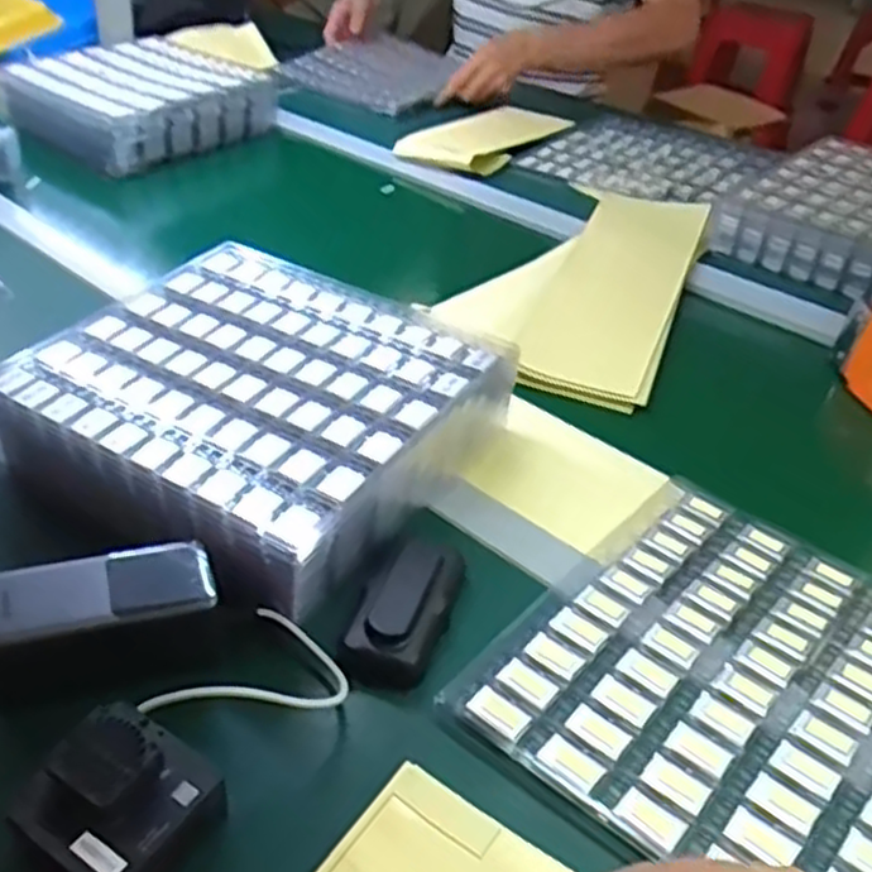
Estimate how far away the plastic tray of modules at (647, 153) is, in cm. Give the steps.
Edges: (513, 166), (782, 156)
Physical size ≈ 33.4 cm
Size in pixels = √((782 - 513)² + (166 - 156)²) = 269 px
Focal length ≈ 890 px
Distance = focal length · physical size / size in pixels = 890 · 33.4 / 269 = 110.5 cm
